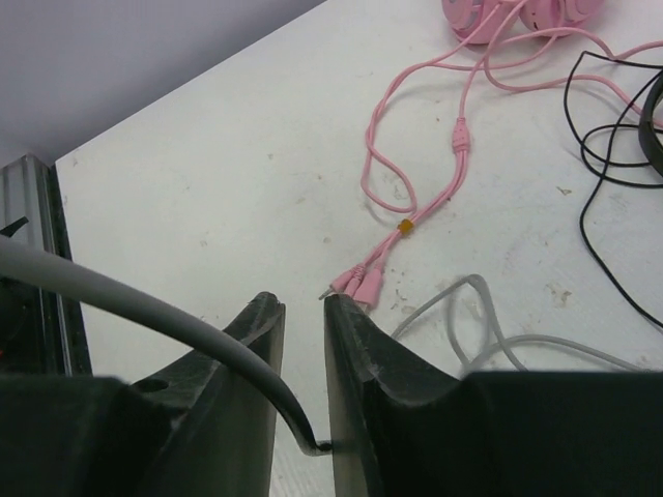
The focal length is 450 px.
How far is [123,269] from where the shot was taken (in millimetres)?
448

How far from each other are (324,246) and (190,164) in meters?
0.217

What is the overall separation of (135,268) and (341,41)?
372mm

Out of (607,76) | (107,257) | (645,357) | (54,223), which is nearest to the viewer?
(645,357)

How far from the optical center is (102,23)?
0.546 meters

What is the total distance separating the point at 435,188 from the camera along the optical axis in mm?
402

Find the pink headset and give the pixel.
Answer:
[547,15]

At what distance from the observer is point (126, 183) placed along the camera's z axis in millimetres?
524

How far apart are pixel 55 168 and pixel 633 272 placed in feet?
2.151

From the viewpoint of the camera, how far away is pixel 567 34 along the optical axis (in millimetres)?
461

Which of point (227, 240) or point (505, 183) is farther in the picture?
point (227, 240)

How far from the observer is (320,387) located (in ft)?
1.082

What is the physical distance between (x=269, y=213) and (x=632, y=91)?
345 millimetres

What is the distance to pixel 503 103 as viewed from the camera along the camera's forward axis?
1.438 ft

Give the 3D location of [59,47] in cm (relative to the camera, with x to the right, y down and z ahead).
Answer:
(-33.9, -25.1, 54.0)

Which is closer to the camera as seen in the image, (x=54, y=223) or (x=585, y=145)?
(x=585, y=145)

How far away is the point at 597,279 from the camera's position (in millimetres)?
323

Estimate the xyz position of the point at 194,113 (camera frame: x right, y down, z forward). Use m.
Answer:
(-0.176, -0.173, 0.567)
